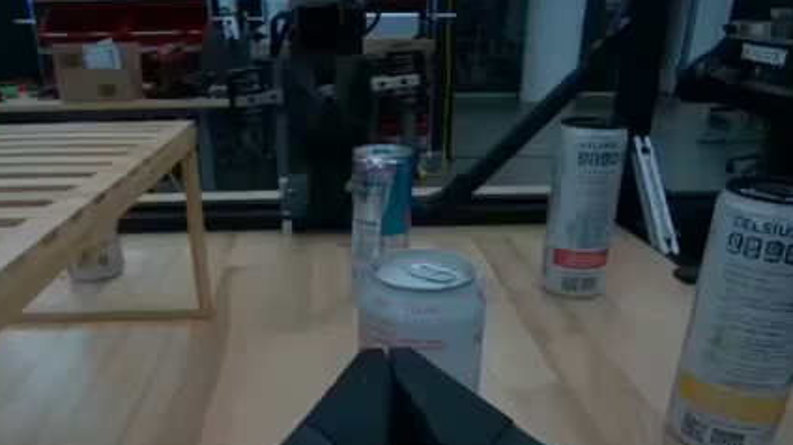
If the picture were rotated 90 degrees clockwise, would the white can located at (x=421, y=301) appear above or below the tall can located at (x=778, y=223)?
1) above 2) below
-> 1)
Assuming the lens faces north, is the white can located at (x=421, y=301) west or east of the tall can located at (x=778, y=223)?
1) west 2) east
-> 1)
